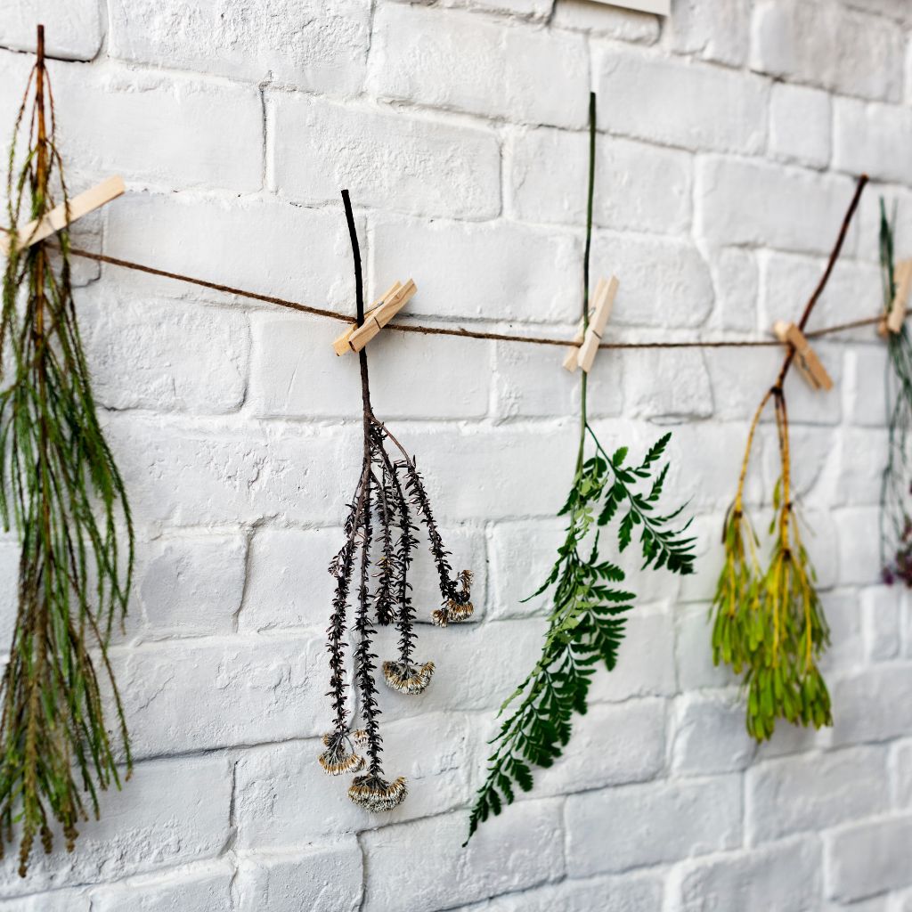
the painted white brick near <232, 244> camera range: 37.9 inches
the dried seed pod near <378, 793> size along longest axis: 1.6 inches
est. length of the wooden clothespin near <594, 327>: 3.0 inches
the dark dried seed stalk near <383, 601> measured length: 16.3 inches
